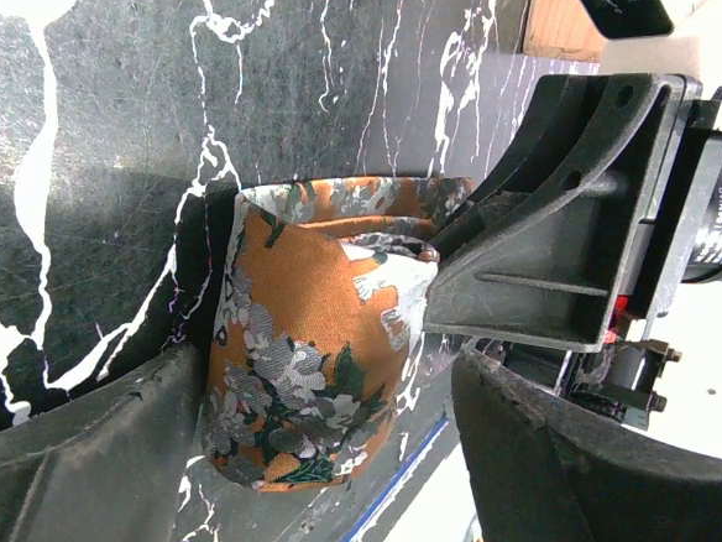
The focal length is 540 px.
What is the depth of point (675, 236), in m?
0.185
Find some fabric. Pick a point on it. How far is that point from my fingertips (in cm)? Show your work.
Where the fingertips would meet: at (322, 353), depth ≈ 14.9 cm
Fabric: at (331, 259), depth ≈ 11.6 cm
Forward = object depth - fingertip depth = 11.6 - 14.9 = -3.3 cm
Right of the fingertips ≈ 0.2 cm
Down from the fingertips ≈ -2.4 cm
Straight-line distance = √(forward² + right² + down²) = √((-3.3)² + 0.2² + (-2.4)²) = 4.1 cm
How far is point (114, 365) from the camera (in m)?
0.129
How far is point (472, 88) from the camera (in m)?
0.272
